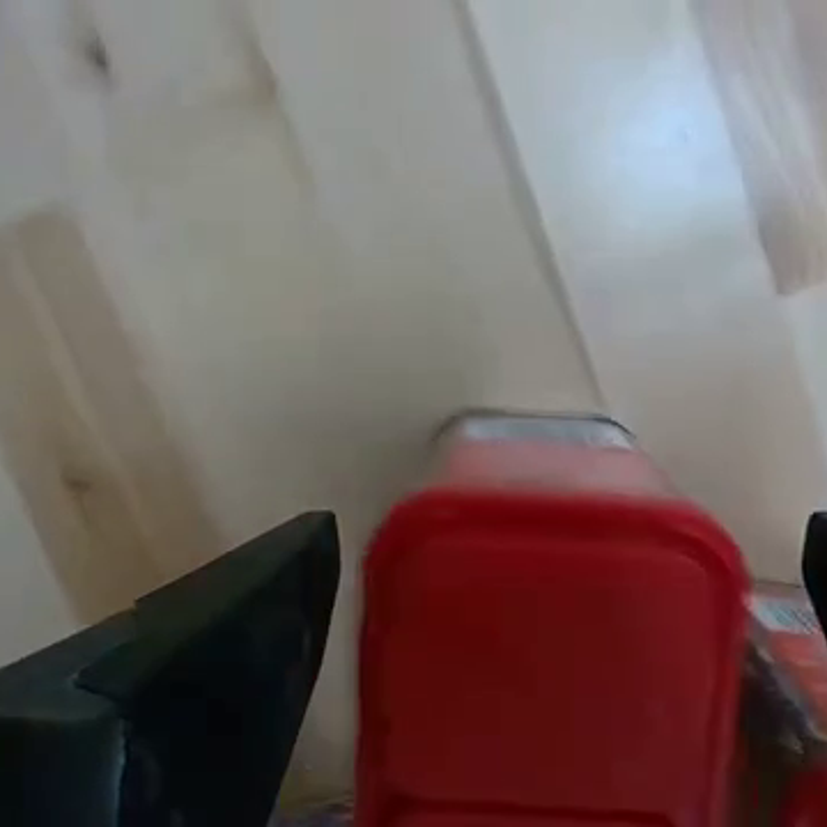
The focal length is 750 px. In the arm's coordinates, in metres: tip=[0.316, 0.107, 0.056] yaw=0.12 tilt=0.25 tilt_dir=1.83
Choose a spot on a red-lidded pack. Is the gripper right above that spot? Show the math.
Red-lidded pack: at (554, 575)
Where the gripper would land: (579, 544)
Offset right in the picture ≈ -0.004 m
Offset up in the picture ≈ 0.001 m
Picture right, in the arm's axes = (cos(yaw), sin(yaw)) = (cos(0.12), sin(0.12)) = (0.993, 0.120)
Picture up, in the arm's axes = (-sin(yaw), cos(yaw)) = (-0.120, 0.993)
Move = offset right * picture right + offset up * picture up = -0.004 * (0.993, 0.120) + 0.001 * (-0.120, 0.993) = (-0.004, 0.001) m
Goal = tip + move = (0.316, 0.107) + (-0.004, 0.001) = (0.312, 0.108) m
Distance to move = sqrt((-0.004)^2 + 0.001^2) = 0.004 m
Lined up (within 0.02 m)? 0.004 < 0.02, so yes
